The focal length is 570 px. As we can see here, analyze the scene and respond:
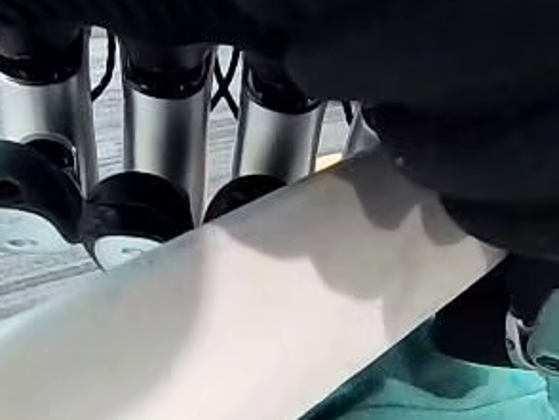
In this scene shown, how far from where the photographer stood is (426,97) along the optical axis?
58 mm

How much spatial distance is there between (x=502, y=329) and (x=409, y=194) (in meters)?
0.04

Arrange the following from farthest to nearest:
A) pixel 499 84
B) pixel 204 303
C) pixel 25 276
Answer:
pixel 25 276, pixel 204 303, pixel 499 84

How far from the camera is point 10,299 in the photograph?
62.0 cm

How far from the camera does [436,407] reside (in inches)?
4.34

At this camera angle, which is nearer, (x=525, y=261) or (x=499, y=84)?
(x=499, y=84)

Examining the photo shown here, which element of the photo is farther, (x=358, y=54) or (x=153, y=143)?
(x=153, y=143)

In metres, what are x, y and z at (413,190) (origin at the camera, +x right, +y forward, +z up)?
(0.020, 0.085, 0.003)

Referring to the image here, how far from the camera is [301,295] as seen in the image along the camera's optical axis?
3.14 inches

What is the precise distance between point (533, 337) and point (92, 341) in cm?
7.2

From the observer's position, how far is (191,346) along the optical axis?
0.239ft

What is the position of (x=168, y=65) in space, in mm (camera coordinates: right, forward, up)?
(-20, 109, 25)

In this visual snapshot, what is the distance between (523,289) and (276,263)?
4.3 cm

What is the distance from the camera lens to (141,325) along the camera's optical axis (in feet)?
0.23

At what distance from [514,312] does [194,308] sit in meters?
0.06

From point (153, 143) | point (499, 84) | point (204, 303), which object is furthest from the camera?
point (153, 143)

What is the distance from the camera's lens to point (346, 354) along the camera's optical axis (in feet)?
0.28

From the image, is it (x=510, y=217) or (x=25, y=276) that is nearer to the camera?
(x=510, y=217)

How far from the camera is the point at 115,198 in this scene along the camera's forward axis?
12.2 centimetres

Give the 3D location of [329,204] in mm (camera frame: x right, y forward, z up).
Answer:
(7, 84, 1)

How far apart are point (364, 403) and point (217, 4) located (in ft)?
0.25

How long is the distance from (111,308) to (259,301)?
0.062 feet

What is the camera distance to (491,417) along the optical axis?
111 mm
